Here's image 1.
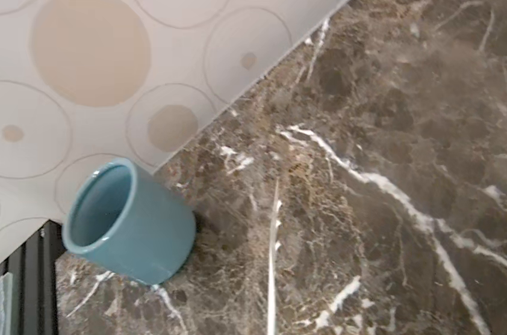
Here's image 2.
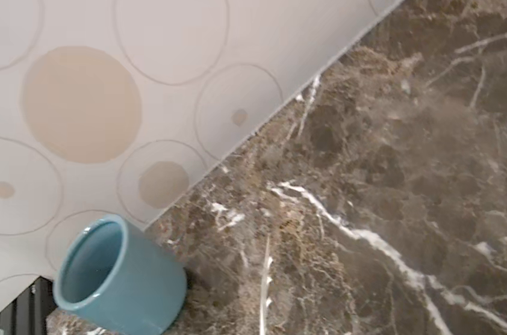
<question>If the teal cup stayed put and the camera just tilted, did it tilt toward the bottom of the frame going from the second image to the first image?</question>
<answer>yes</answer>
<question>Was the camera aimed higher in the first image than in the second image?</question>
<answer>no</answer>
